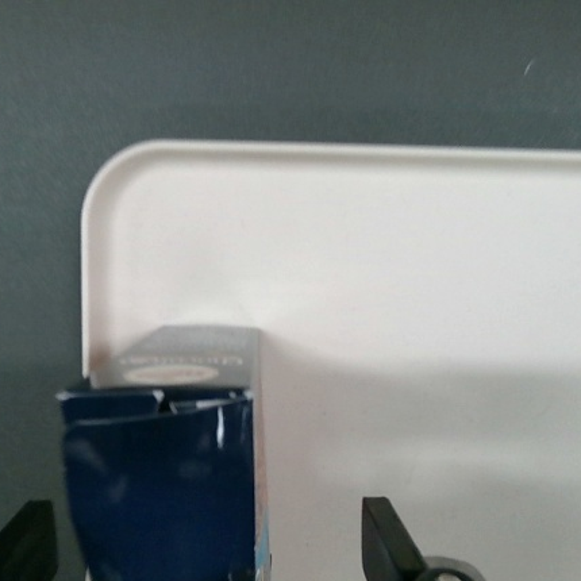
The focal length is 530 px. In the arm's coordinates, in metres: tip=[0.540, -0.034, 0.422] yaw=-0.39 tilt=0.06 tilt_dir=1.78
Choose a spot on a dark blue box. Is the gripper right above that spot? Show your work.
Dark blue box: pixel (165, 501)
Going straight down, the gripper lands at: (204, 499)
Error right in the picture: about -0.003 m
Error up in the picture: about 0.020 m
Picture right, in the arm's axes = (cos(yaw), sin(yaw)) = (cos(-0.39), sin(-0.39)) = (0.925, -0.380)
Picture up, in the arm's axes = (-sin(yaw), cos(yaw)) = (0.380, 0.925)
Move = error right * picture right + error up * picture up = -0.003 * (0.925, -0.380) + 0.020 * (0.380, 0.925) = (0.005, 0.020) m
Goal = tip + move = (0.540, -0.034) + (0.005, 0.020) = (0.545, -0.014) m
Distance to move = sqrt(0.005^2 + 0.020^2) = 0.021 m
Lined up (within 0.02 m)? 0.021 >= 0.02, so no
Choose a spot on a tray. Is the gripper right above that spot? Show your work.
Tray: pixel (456, 299)
Going straight down, the gripper lands at: (204, 499)
Error right in the picture: about 0.093 m
Error up in the picture: about 0.058 m
Picture right, in the arm's axes = (cos(yaw), sin(yaw)) = (cos(-0.39), sin(-0.39)) = (0.925, -0.380)
Picture up, in the arm's axes = (-sin(yaw), cos(yaw)) = (0.380, 0.925)
Move = error right * picture right + error up * picture up = 0.093 * (0.925, -0.380) + 0.058 * (0.380, 0.925) = (0.108, 0.018) m
Goal = tip + move = (0.540, -0.034) + (0.108, 0.018) = (0.648, -0.016) m
Distance to move = sqrt(0.108^2 + 0.018^2) = 0.109 m
Lined up (within 0.02 m)? 0.109 >= 0.02, so no
